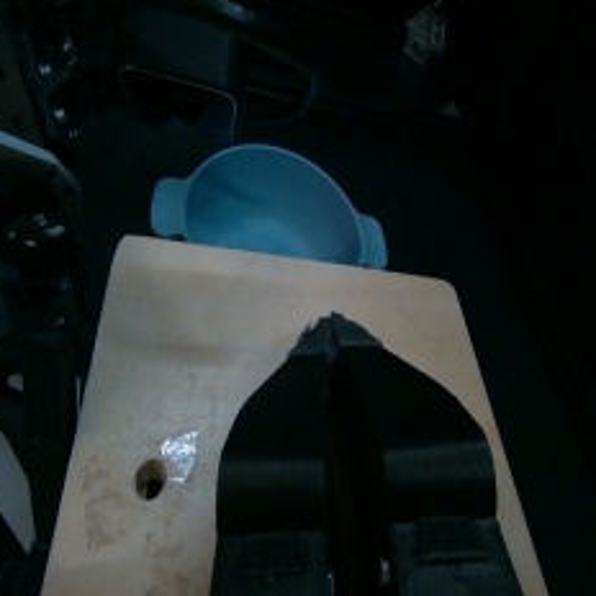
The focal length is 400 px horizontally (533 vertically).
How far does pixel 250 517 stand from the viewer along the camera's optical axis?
72mm

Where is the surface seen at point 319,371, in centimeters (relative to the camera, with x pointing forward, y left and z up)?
(10.2, -0.6, -1.4)

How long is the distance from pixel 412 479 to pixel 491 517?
0.016m

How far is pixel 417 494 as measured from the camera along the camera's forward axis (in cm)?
7.1

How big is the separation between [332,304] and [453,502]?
0.108 metres

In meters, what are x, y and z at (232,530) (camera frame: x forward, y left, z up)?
(0.072, 0.012, -0.031)

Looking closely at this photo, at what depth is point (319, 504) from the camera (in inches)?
2.80

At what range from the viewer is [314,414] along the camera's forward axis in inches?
3.35

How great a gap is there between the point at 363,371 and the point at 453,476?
0.110 ft

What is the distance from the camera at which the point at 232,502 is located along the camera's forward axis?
0.235 ft

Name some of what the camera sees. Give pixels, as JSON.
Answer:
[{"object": "wooden box", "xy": [173, 386]}]

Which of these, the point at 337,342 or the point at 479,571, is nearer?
the point at 479,571

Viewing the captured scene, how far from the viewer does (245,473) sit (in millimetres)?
72

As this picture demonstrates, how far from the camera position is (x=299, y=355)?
0.110 metres

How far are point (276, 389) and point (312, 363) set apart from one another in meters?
0.014

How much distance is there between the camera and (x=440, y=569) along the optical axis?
6.7cm
